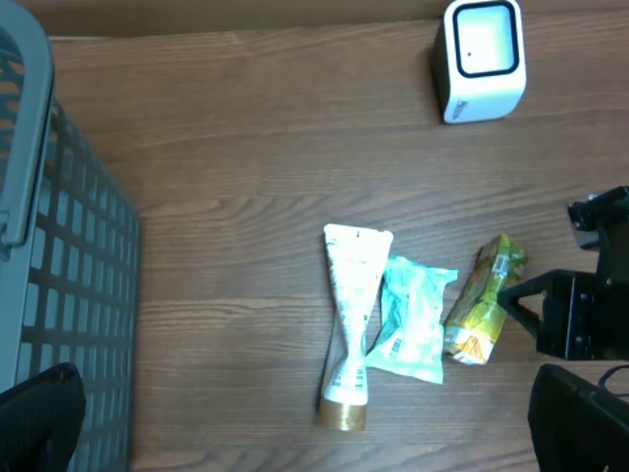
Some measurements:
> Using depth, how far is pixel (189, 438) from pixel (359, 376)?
199 mm.
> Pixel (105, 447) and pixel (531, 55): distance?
671 mm.
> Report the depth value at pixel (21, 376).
238 mm.
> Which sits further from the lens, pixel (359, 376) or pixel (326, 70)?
Pixel (326, 70).
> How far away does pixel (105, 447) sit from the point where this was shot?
366 mm.
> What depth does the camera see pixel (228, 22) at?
584 mm.
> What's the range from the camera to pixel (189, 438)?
452 mm.
